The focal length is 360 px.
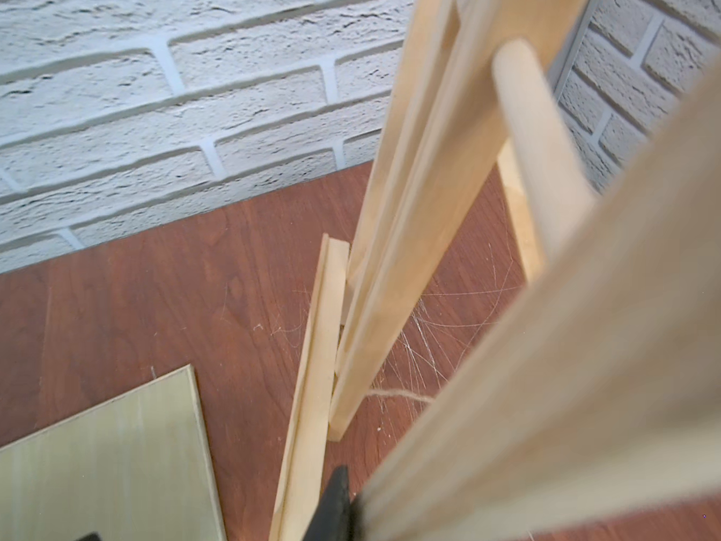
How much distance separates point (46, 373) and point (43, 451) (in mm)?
68

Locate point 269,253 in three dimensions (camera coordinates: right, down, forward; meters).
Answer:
(-0.098, -0.017, 0.403)

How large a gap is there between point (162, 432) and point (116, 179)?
0.792ft

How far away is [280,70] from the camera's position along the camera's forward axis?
0.369 m

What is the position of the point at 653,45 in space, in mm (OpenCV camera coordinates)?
(290, -207, 339)

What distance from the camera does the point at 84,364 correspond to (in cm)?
34.7

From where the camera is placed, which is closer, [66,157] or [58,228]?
[66,157]

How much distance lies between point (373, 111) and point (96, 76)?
0.857 ft

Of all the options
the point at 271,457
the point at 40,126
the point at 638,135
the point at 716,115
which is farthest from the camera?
the point at 638,135

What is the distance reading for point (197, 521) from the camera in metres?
0.273

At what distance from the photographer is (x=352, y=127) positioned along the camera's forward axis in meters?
0.439

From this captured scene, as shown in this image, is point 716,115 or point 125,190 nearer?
point 716,115

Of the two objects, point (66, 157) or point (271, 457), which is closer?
point (271, 457)

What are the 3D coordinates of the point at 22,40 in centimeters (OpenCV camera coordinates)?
(-25.1, -16.0, 29.5)

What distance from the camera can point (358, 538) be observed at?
2.76 inches

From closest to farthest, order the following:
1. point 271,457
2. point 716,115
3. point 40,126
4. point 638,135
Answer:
point 716,115
point 271,457
point 40,126
point 638,135

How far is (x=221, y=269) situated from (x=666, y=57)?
0.485m

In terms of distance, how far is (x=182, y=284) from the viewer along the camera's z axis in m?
0.387

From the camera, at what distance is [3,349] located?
360 millimetres

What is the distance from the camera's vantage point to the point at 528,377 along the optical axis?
0.138 feet

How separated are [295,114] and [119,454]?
336 mm

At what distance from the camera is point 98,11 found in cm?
29.6

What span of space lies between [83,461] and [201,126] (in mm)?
294
